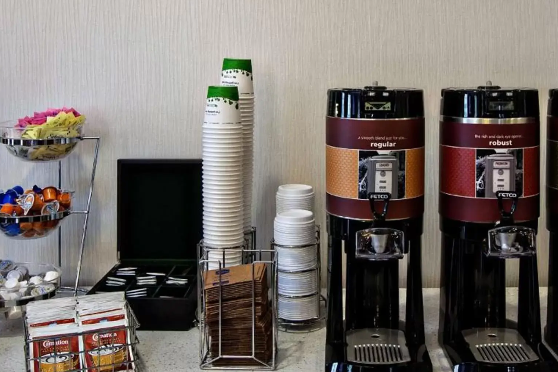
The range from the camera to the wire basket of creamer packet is 1.5 m.
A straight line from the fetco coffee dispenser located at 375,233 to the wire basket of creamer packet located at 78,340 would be 0.6 m long.
